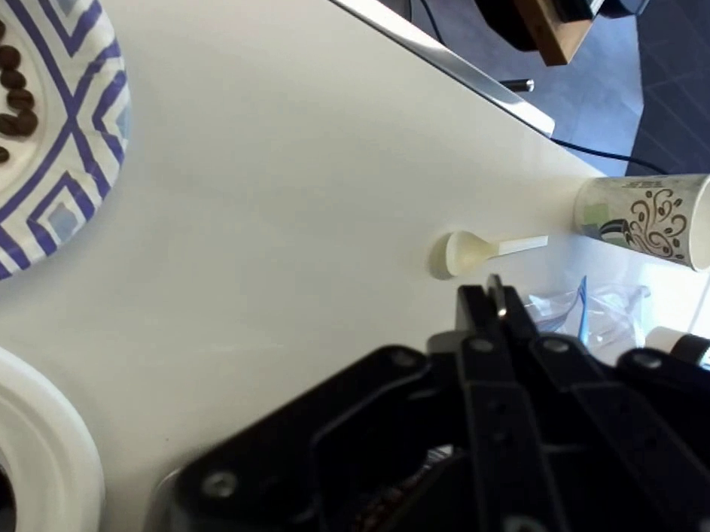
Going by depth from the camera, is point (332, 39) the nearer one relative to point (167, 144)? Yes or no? no
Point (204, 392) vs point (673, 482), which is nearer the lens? point (673, 482)
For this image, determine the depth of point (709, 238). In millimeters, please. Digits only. 458
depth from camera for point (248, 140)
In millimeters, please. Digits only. 311
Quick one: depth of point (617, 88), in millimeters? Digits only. 2085
